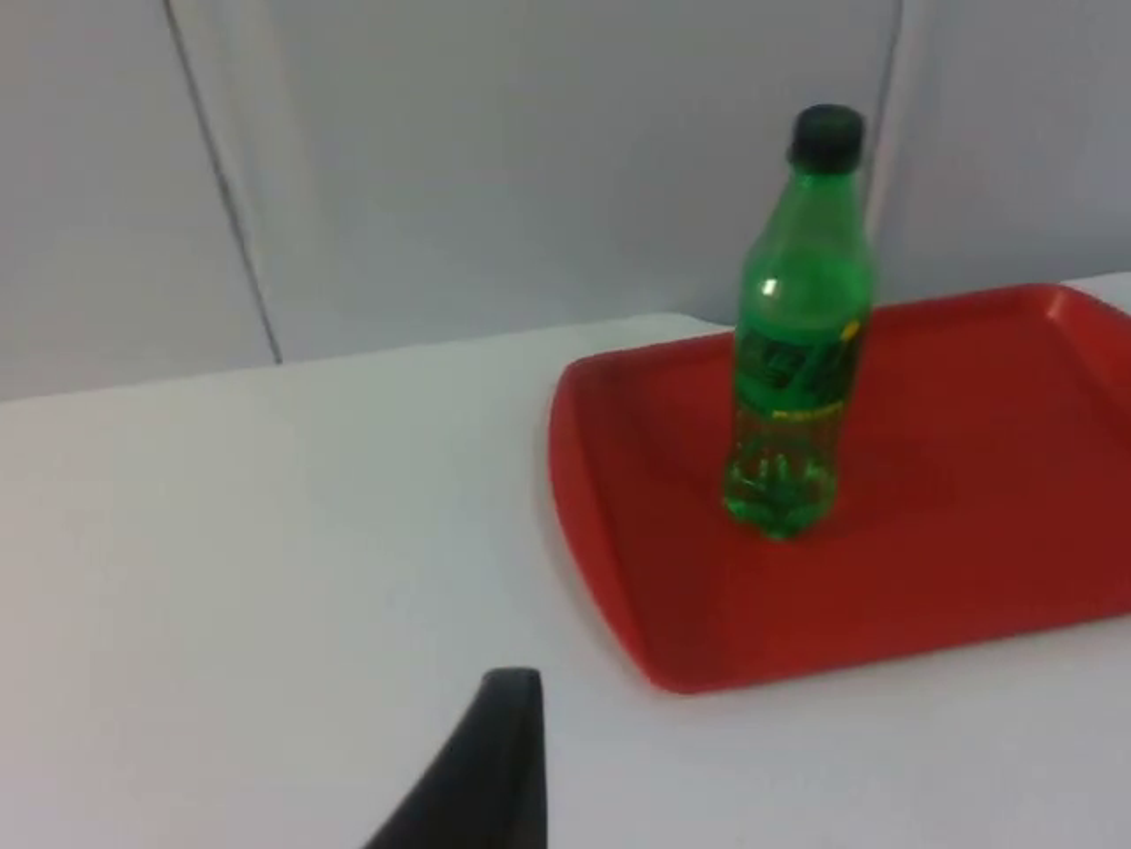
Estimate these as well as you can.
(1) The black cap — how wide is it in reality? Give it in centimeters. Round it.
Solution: The physical width of the black cap comes out to 3 cm.
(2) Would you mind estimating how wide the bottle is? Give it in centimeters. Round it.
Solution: In reality, the bottle is 6 cm wide.
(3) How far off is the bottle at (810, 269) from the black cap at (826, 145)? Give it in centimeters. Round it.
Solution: The black cap at (826, 145) and the bottle at (810, 269) sit about 6 cm from each other.
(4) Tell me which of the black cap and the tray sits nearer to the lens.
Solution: In the comparison between the black cap and the tray, the closer to the camera is the black cap.
